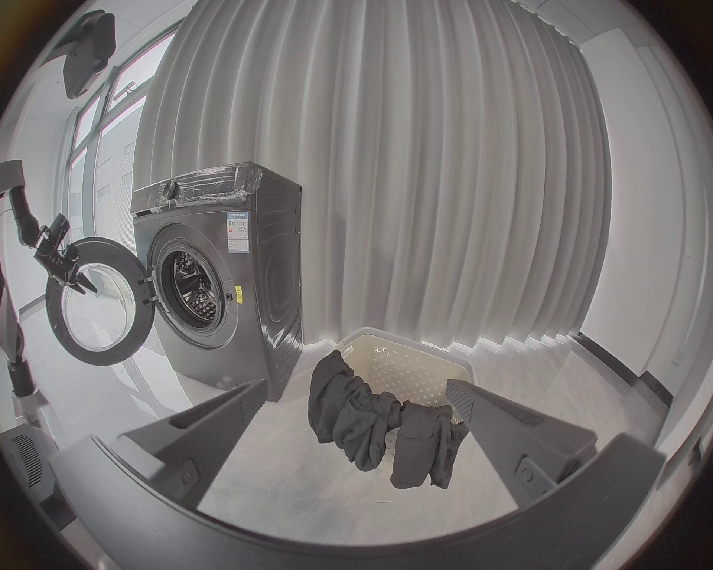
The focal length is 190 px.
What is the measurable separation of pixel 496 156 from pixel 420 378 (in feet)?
3.534

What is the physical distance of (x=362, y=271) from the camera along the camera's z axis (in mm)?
963

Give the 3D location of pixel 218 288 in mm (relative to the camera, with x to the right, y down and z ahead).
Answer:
(-418, 12, 506)

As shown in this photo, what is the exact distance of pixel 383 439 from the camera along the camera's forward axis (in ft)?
1.105

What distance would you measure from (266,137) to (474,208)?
1.058 meters

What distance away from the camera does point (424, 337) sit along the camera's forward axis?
3.469 feet

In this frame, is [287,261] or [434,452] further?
[287,261]

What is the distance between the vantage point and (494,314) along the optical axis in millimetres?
1037

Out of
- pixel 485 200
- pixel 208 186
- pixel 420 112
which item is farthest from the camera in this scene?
pixel 485 200

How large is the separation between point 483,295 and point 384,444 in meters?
0.941

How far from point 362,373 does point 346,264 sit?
18.73 inches

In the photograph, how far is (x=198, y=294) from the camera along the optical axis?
0.721 m

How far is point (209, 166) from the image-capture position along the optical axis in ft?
2.461

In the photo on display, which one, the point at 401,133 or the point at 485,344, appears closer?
the point at 401,133

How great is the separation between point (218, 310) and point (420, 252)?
0.869m

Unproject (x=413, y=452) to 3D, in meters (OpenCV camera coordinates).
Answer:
(0.104, 0.312, 0.279)

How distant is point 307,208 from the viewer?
2.653ft

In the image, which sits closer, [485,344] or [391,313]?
[391,313]

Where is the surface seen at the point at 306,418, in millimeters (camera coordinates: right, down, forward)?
(-191, 501, 621)

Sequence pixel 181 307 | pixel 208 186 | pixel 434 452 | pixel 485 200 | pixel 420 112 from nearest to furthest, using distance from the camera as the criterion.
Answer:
pixel 434 452, pixel 208 186, pixel 181 307, pixel 420 112, pixel 485 200

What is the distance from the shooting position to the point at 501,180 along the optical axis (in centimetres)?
75.9

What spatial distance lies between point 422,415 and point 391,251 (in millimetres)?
703

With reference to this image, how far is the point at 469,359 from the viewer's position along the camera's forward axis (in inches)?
38.44
